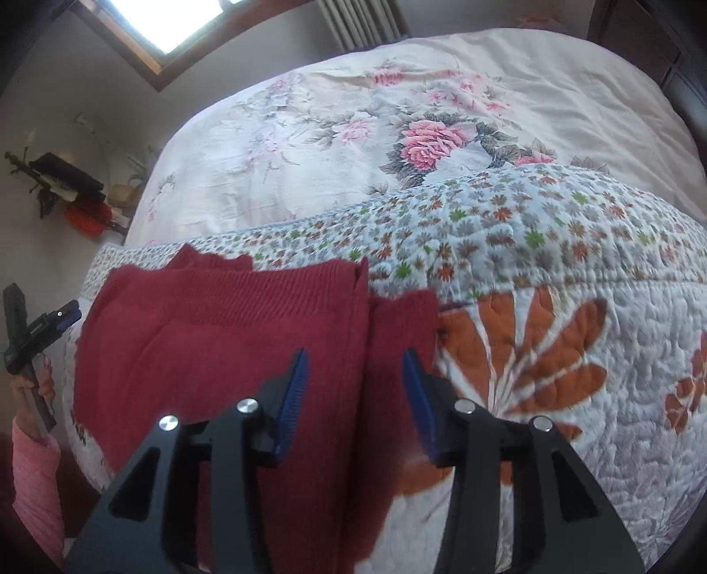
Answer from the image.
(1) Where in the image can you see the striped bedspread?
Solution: no striped bedspread in this image
(2) Point column 289, row 107 closer than 36 centimeters to the lens?
Solution: no
(3) Tell me if the red knit sweater seen at column 230, row 353 is beyond 41 centimeters from the camera.
Solution: no
